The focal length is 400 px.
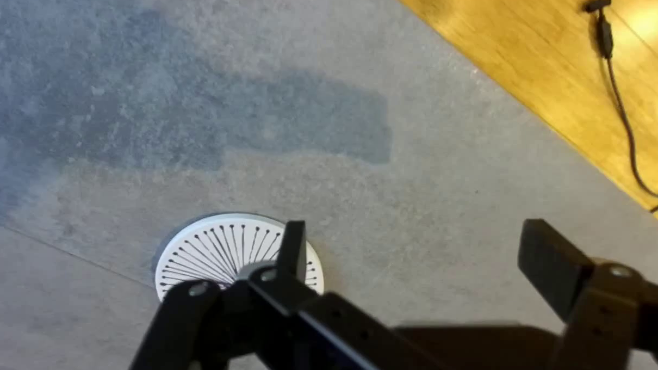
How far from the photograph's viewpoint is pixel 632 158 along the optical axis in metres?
0.24

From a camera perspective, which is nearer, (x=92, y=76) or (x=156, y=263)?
(x=92, y=76)

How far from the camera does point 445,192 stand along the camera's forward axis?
236mm

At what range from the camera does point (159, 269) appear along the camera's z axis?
0.24 metres

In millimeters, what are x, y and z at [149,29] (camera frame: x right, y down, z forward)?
(-83, -72, 188)

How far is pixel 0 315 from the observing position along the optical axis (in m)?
0.26

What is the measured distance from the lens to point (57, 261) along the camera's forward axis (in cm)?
24.3

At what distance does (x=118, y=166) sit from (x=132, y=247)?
0.05m

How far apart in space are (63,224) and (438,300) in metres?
0.24

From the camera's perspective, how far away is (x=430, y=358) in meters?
0.07

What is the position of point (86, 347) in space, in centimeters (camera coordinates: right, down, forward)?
(-16.7, 11.2, 27.7)

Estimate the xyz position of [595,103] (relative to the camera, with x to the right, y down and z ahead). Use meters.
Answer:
(0.151, -0.046, 0.224)

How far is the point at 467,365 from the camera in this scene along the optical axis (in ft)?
0.27

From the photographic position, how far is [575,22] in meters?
0.20

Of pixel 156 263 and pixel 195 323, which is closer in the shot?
pixel 195 323

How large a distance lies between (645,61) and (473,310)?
185 mm

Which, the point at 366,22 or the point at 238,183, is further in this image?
the point at 238,183

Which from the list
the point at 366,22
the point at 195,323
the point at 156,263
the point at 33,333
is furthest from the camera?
the point at 33,333

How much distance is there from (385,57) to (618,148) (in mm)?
156

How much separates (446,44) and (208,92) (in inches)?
4.79

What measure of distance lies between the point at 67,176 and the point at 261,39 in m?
0.13

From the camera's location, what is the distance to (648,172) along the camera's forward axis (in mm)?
245

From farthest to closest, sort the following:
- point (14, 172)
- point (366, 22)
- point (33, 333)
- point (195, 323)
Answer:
1. point (33, 333)
2. point (14, 172)
3. point (366, 22)
4. point (195, 323)
